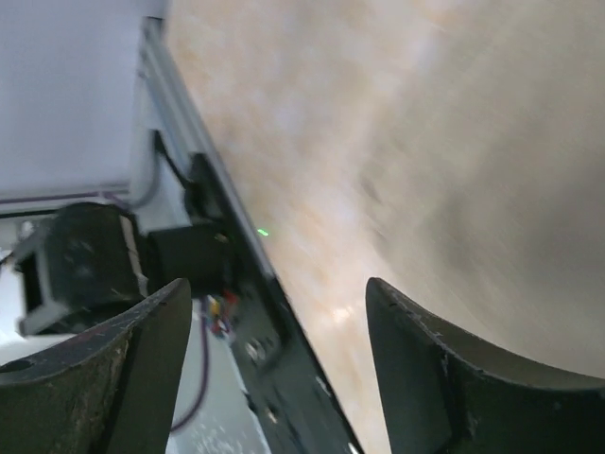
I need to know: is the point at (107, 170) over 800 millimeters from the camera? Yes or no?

no

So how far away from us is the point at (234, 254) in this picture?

~324 millimeters

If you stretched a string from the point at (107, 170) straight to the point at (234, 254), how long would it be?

~387 millimeters

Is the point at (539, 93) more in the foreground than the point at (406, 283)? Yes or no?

yes

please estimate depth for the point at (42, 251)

~254 millimeters

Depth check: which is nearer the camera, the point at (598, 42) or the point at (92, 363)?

the point at (92, 363)

